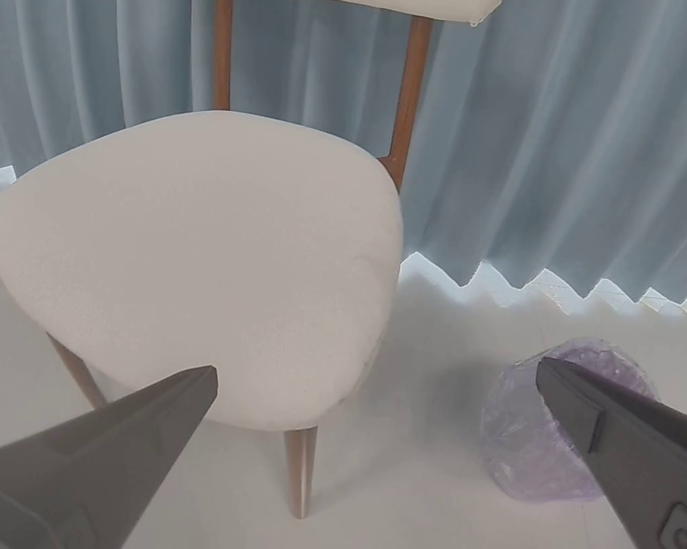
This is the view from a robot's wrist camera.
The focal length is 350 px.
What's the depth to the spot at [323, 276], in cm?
26.3
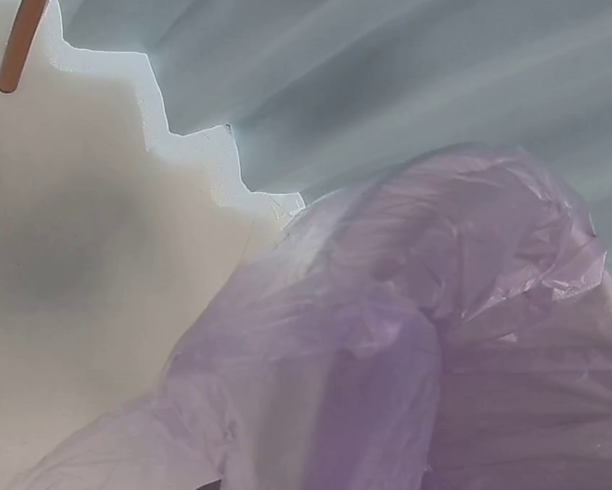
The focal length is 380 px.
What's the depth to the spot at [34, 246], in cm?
36.3
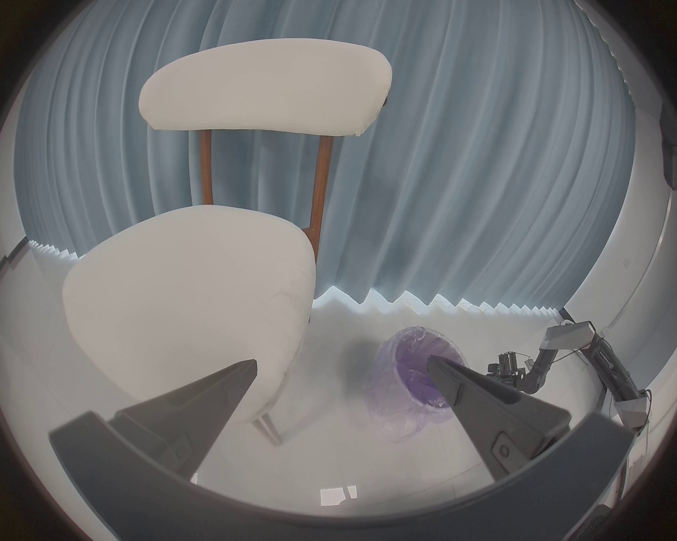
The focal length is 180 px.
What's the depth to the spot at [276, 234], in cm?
29.8
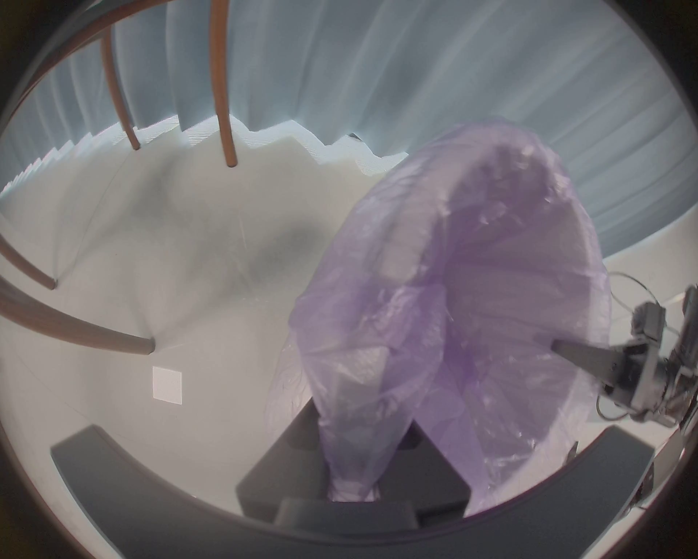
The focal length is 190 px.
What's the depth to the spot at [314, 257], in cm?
37.4
